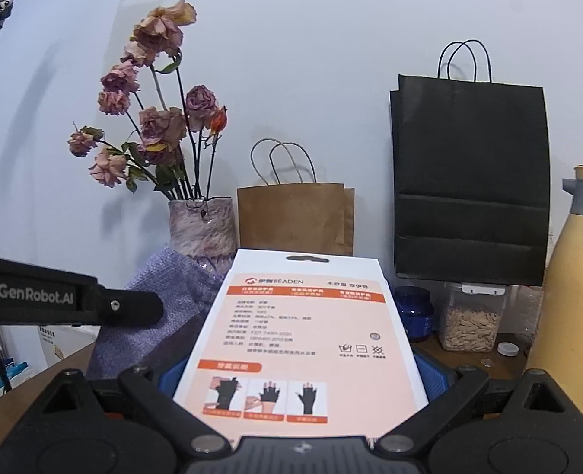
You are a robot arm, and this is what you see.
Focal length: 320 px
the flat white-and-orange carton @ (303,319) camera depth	133 mm
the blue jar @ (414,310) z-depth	503 mm
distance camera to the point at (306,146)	595 mm
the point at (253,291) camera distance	151 mm
